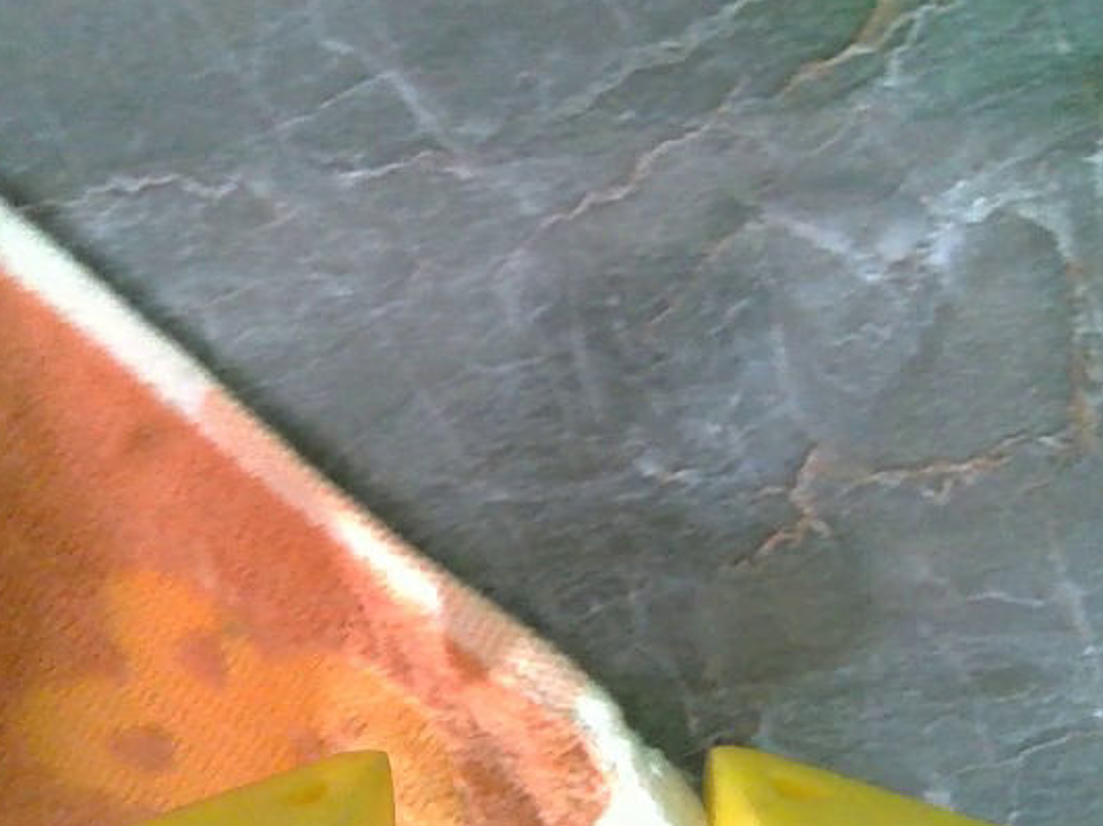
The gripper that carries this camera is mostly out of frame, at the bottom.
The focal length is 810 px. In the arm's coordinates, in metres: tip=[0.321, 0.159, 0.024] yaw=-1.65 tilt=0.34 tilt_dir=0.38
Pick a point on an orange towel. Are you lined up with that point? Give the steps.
Orange towel: pixel (137, 613)
Spot straight below the gripper: (553, 767)
Gap right in the picture ≈ -0.054 m
Gap up in the picture ≈ 0.016 m
Picture right, in the arm's axes = (cos(yaw), sin(yaw)) = (cos(-1.65), sin(-1.65)) = (-0.079, -0.997)
Picture up, in the arm's axes = (-sin(yaw), cos(yaw)) = (0.997, -0.079)
Move = gap right × picture right + gap up × picture up = -0.054 × (-0.079, -0.997) + 0.016 × (0.997, -0.079) = (0.020, 0.053) m
Target = tip + move = (0.321, 0.159) + (0.020, 0.053) = (0.341, 0.212) m
Distance to move = √(0.020² + 0.053²) = 0.057 m
Lined up (within 0.02 m)? 0.057 ≥ 0.02, so no
